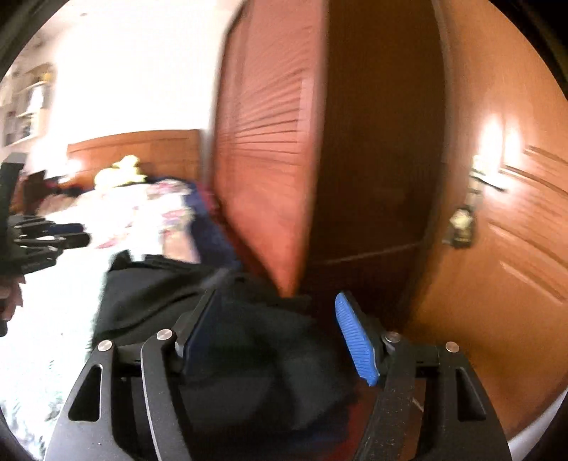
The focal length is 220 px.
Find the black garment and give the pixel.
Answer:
(160, 298)

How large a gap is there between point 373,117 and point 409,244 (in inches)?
17.02

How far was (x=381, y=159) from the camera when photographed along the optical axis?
0.438 metres

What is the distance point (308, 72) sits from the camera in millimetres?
358

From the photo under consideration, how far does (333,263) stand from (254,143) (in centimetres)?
48.2

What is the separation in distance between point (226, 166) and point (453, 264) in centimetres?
115.3

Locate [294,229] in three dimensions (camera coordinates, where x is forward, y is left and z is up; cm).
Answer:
(47.2, -3.5, 1.3)

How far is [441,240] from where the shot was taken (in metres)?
0.606

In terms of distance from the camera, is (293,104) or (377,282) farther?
(377,282)

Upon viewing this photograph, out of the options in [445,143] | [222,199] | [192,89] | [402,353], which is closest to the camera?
[402,353]

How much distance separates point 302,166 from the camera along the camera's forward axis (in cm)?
41.7

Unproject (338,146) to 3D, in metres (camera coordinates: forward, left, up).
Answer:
(0.382, -0.116, 0.169)

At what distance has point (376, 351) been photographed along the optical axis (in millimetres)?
66

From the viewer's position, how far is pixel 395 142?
43.7 centimetres

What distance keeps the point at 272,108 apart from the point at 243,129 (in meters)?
0.304

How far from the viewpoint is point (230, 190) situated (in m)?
1.071

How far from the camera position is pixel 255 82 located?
2.148 ft

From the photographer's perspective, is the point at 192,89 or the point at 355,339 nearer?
the point at 355,339
